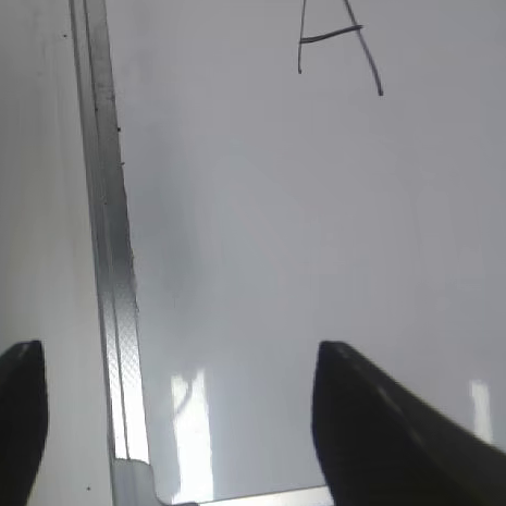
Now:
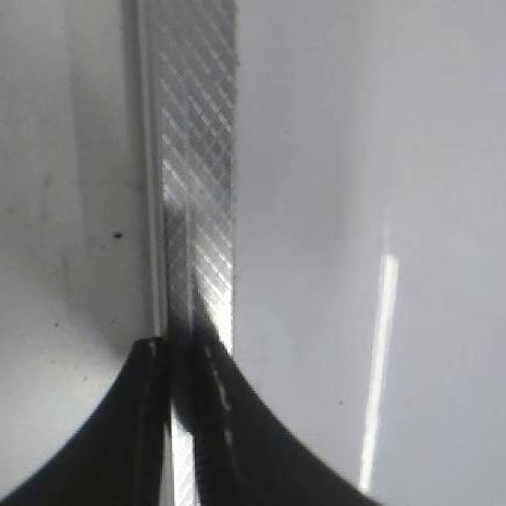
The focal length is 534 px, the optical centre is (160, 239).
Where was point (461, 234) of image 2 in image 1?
[228, 38]
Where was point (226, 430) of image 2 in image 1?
on the gripper
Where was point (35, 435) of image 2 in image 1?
[27, 117]
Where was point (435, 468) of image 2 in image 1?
[245, 172]
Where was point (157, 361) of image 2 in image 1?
on the gripper
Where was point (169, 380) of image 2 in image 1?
on the gripper
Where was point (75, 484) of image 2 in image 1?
on the gripper
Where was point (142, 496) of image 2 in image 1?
on the gripper
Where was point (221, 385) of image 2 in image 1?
on the gripper
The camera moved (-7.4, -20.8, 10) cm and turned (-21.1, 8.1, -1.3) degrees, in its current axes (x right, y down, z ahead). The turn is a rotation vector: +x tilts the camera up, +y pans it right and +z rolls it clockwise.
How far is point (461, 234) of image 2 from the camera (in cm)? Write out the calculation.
In image 1: (228, 38)
Lens distortion: small
Without the rotation = (228, 38) rotated by (21.1, -8.1, 1.3) degrees = (167, -232)
Shift in y = -232 - 234 = -466 px
Pixels from centre = -232 - 239 = -471 px
Depth = (focal length × move down - pixels from centre × move ahead) / shift = (534 × (-20.8) - (-471) × 10) / (-466) = (-11107.2 - (-4710)) / (-466) = -6397.2 / (-466) = 13.7 cm
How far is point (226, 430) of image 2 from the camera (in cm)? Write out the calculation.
In image 1: it moves with the camera, so can't triangulate
Estimated depth ≈ 8.1 cm
